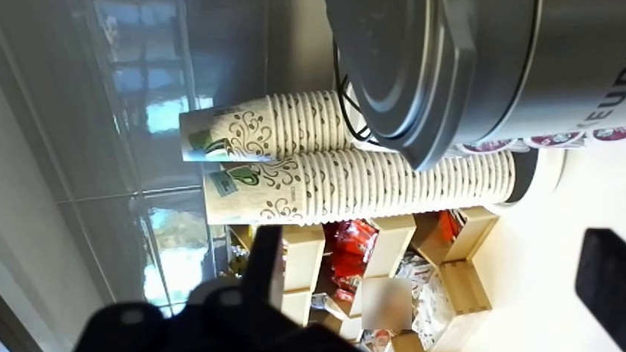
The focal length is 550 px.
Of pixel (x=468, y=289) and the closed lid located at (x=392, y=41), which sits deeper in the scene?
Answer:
pixel (x=468, y=289)
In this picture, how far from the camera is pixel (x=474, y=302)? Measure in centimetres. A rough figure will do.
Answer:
roughly 85cm
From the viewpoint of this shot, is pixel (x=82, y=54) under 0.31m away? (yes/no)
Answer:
no
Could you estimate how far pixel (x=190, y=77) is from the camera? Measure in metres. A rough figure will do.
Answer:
roughly 0.77m
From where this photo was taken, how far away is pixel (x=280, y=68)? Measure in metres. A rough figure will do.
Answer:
roughly 0.79m
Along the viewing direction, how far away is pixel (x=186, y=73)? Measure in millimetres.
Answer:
roughly 767mm
